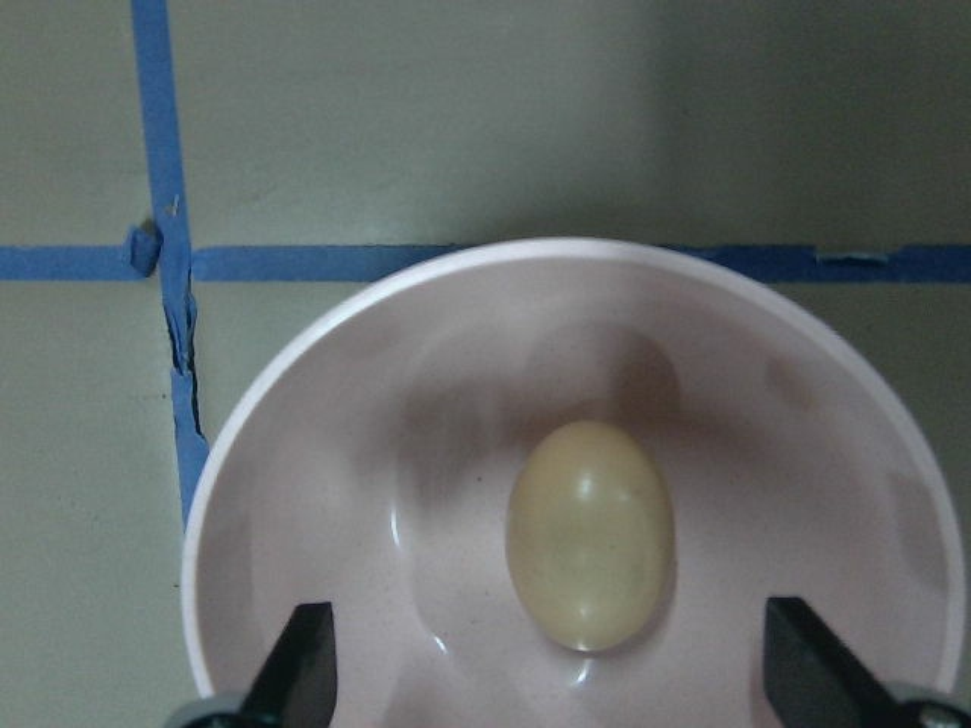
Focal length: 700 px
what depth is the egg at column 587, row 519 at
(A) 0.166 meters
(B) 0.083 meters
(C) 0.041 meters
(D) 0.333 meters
(A)
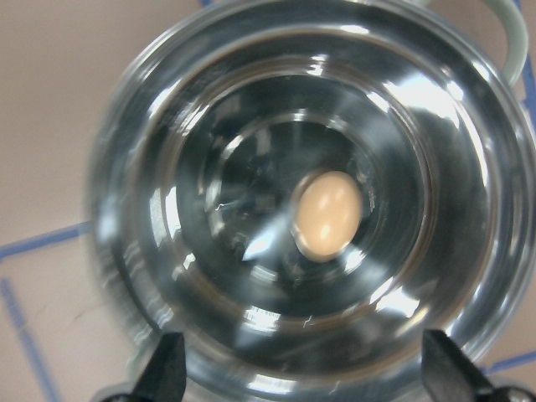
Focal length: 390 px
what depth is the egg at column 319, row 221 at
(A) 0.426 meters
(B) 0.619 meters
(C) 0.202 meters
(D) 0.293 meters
(D)
